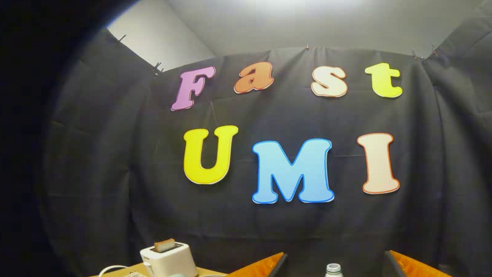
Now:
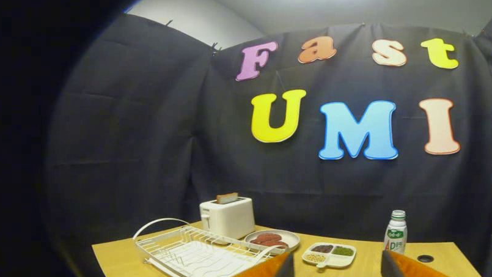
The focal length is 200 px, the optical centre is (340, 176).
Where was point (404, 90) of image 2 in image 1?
[342, 124]
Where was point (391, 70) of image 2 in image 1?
[330, 101]
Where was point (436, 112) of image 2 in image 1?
[374, 149]
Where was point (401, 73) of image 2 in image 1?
[340, 105]
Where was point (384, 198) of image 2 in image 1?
[322, 240]
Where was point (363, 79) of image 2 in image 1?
[300, 112]
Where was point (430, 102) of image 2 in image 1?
[369, 137]
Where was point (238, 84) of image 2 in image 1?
[172, 115]
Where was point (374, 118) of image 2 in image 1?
[308, 158]
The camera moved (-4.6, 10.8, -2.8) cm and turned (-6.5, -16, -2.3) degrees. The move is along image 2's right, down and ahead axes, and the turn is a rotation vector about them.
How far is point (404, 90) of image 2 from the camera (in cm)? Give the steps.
In image 1: (342, 124)
Lens distortion: too large to triangulate
Depth ~ 81.6 cm
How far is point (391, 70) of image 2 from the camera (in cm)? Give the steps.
In image 1: (330, 101)
Lens distortion: too large to triangulate
Depth ~ 82.4 cm
